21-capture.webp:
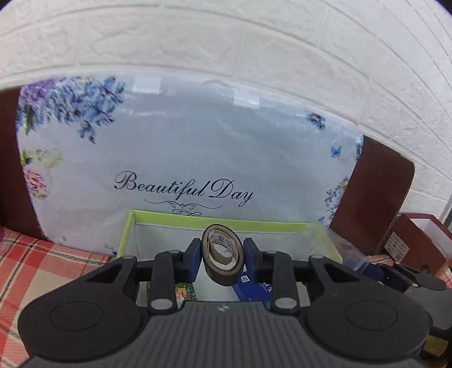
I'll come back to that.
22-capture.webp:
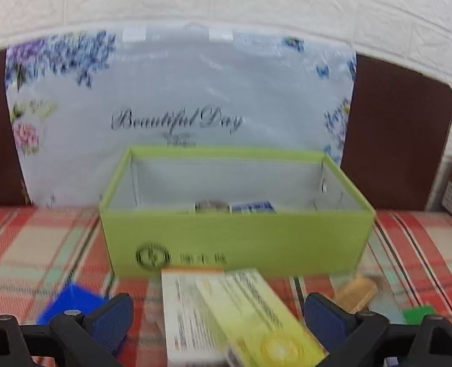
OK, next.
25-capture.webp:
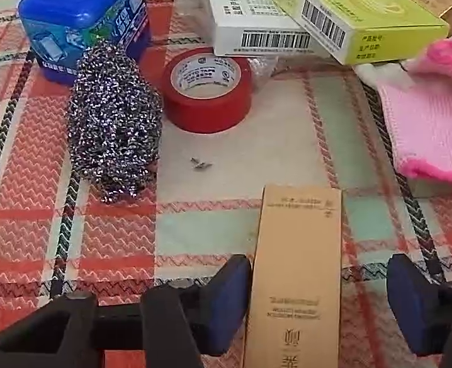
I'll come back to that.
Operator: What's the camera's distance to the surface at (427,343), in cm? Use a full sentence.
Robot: The z-distance from the camera to the surface at (427,343) is 9.4 cm.
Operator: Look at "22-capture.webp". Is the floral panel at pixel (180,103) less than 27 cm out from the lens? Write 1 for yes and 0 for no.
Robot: 0
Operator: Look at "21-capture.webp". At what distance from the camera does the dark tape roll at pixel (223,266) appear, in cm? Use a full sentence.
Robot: Seen from the camera, the dark tape roll at pixel (223,266) lies at a depth of 12.9 cm.
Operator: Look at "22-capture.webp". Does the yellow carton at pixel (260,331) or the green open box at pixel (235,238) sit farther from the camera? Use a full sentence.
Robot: For the yellow carton at pixel (260,331) versus the green open box at pixel (235,238), the deeper object is the green open box.
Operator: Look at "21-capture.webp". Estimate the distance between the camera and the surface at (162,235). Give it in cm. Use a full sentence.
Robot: Relative to the camera, the surface at (162,235) sits at a depth of 27.2 cm.
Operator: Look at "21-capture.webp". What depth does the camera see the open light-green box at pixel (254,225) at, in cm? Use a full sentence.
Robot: The camera sees the open light-green box at pixel (254,225) at a depth of 28.4 cm.
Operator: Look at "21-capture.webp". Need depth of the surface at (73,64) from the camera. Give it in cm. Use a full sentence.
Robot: Looking through the camera, the surface at (73,64) is about 17.1 cm away.
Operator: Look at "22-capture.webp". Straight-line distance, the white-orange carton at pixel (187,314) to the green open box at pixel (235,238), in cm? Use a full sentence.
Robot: Measured point to point, the white-orange carton at pixel (187,314) and the green open box at pixel (235,238) are 8.6 cm apart.
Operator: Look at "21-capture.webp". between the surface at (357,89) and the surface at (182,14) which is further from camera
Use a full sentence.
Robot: In terms of distance to the camera, between the surface at (357,89) and the surface at (182,14) the larger belongs to the surface at (357,89).
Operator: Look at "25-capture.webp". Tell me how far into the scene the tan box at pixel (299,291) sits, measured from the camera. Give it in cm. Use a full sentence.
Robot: The camera is separated from the tan box at pixel (299,291) by 14.0 cm.
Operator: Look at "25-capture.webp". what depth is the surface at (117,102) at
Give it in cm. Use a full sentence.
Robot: Measured from the camera, the surface at (117,102) is 19.8 cm away.
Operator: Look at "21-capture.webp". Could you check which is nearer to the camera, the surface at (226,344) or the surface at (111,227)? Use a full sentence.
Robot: Of the surface at (226,344) and the surface at (111,227), the camera is closer to the surface at (226,344).
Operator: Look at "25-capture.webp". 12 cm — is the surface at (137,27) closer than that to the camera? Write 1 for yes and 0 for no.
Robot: 0
